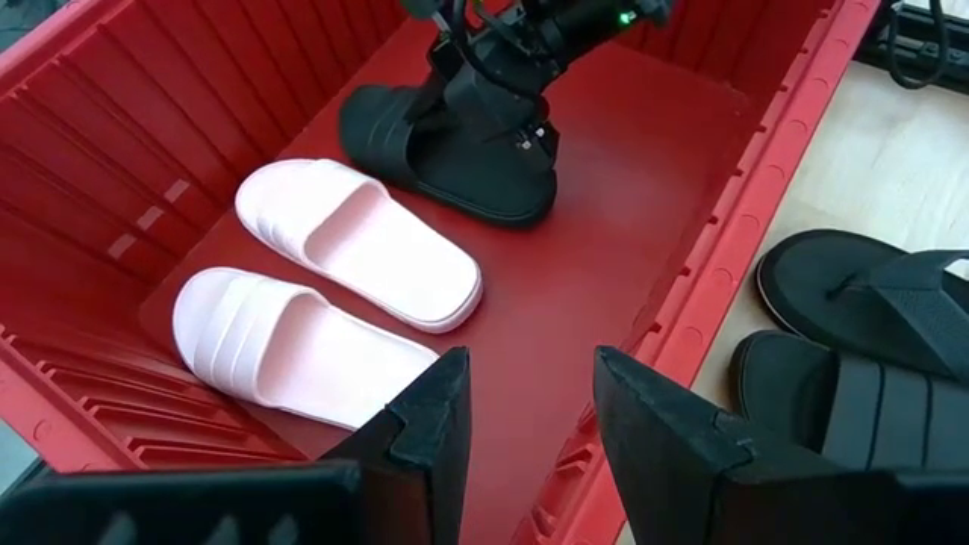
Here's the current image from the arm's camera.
### Going 0.1 m along the direction the fingers point: short of the thong-style black slide near (869, 297) still? Answer yes or no.
yes

### pointing at the black wide-strap slide near (426, 156): required horizontal and vertical move
(in meters)
0.070 to the left / 0.005 up

### Robot, how far are your fingertips from the textured footbed near (853, 323) (meters)?
0.370

